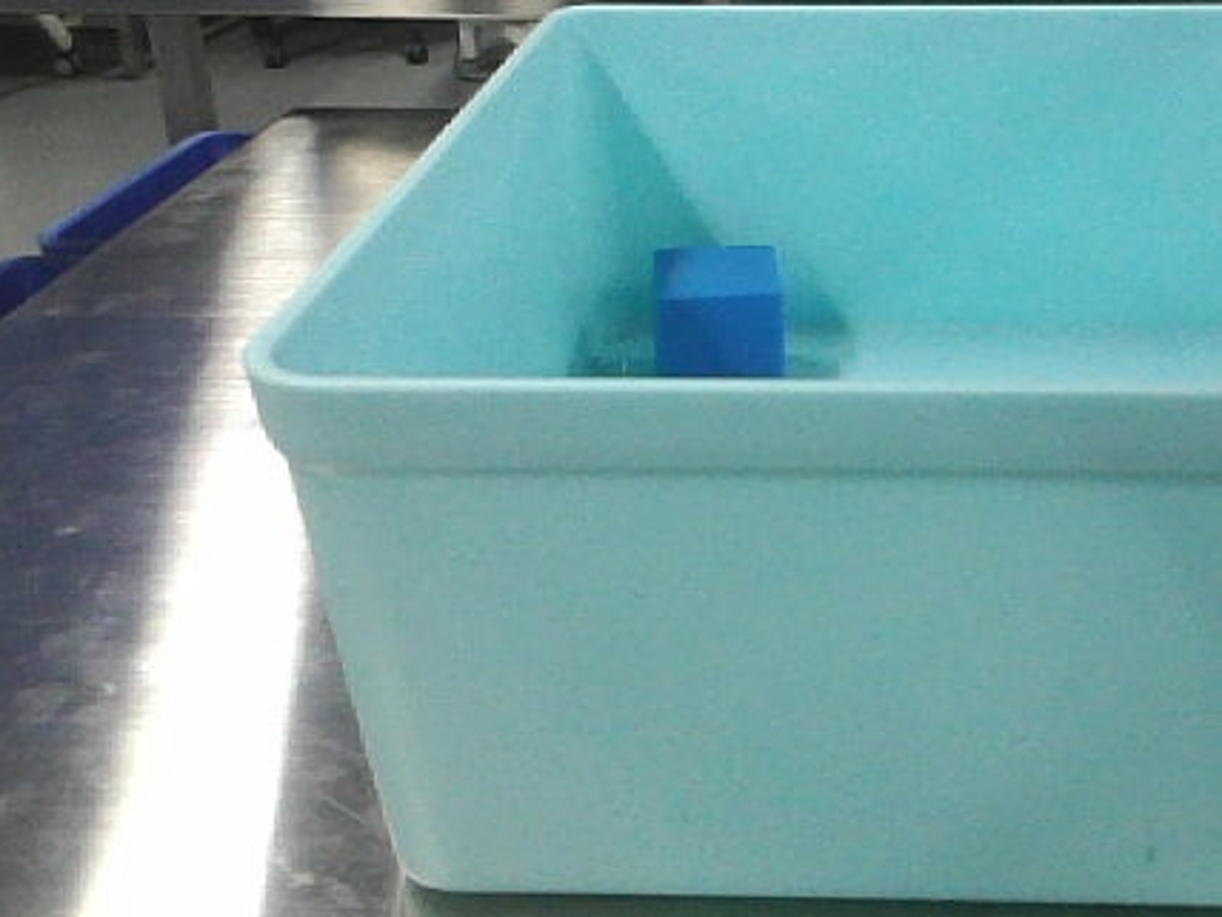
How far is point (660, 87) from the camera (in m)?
0.41
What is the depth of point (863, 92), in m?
0.41
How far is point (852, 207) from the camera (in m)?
0.42
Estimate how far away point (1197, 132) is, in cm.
41.0
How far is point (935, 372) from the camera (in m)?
0.41
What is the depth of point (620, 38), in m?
0.41
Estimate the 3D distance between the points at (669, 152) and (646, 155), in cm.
0.7
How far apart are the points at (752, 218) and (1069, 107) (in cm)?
10.0
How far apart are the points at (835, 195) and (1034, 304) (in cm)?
7.0
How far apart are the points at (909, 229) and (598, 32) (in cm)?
10.9
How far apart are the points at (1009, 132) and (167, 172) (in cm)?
116.5
